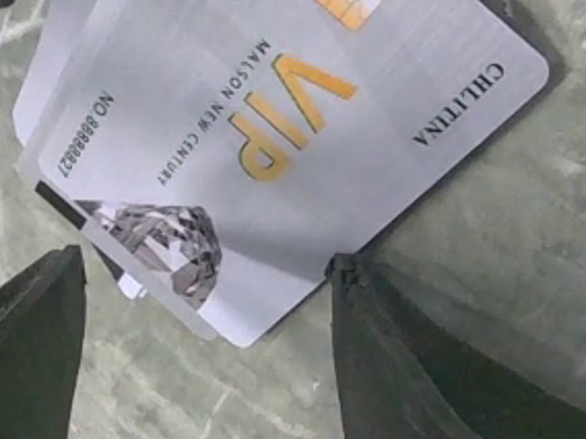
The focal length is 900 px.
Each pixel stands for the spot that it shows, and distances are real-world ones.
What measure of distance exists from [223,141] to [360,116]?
2.6cm

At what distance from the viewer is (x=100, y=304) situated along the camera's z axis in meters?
0.21

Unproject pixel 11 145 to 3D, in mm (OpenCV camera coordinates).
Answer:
(-72, -19, 223)

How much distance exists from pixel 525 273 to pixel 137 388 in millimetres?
113

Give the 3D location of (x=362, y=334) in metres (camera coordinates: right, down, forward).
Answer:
(0.008, 0.014, 0.114)

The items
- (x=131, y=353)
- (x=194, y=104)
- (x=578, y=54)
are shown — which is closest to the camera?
(x=578, y=54)

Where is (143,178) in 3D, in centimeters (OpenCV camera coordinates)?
(-2.7, -0.8, 16.0)

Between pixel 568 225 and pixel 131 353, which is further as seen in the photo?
pixel 131 353

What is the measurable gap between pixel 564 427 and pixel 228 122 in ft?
0.27

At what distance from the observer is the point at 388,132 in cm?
13.3

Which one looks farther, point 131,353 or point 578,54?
point 131,353

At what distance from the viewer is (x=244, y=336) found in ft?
0.56

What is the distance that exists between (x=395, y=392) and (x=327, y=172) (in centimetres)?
5.6

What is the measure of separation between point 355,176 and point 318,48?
21 millimetres

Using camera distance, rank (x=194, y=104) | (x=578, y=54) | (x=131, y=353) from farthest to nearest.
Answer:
(x=131, y=353) → (x=194, y=104) → (x=578, y=54)

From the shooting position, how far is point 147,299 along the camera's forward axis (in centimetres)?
20.0

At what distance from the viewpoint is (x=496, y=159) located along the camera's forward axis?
12.9 centimetres

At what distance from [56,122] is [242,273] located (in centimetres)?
4.4

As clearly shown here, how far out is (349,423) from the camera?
0.420 ft

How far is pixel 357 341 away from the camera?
0.393 ft

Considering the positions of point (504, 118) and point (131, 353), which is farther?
point (131, 353)

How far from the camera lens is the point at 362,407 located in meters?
0.12

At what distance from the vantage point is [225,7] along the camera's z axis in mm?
134
